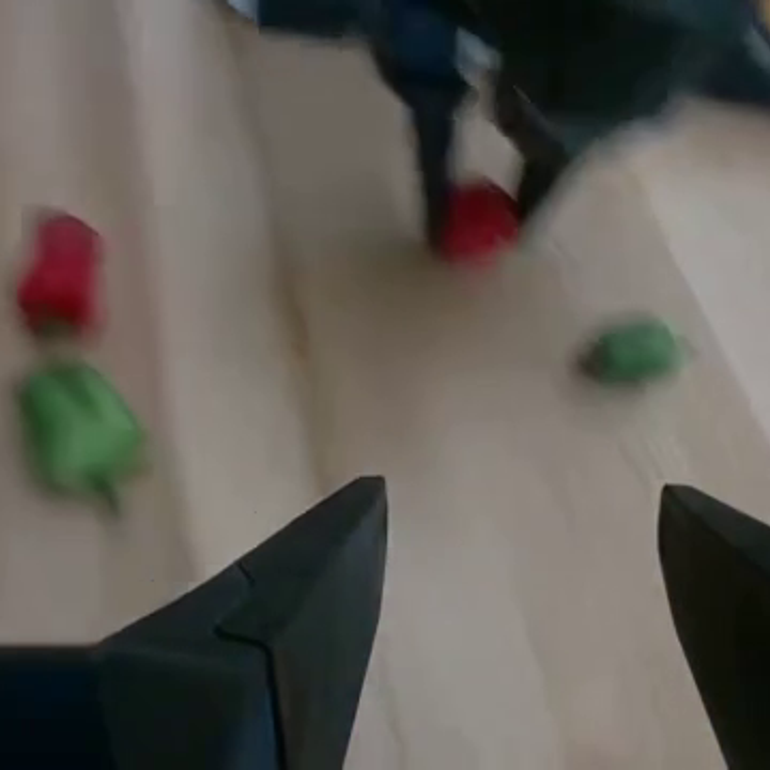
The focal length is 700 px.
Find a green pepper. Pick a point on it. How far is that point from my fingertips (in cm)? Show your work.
Where the fingertips would meet: at (532, 509), depth ~ 10.9 cm
Green pepper: at (84, 435), depth ~ 18.0 cm
Forward = object depth - fingertip depth = 18.0 - 10.9 = 7.1 cm
Right of the fingertips ~ -11.0 cm
Down from the fingertips ~ -0.7 cm
Distance = sqrt(forward**2 + right**2 + down**2) = sqrt(7.1**2 + (-11.0)**2 + (-0.7)**2) = 13.1 cm
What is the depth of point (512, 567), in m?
0.23
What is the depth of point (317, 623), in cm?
7.0
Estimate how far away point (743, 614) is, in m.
0.08
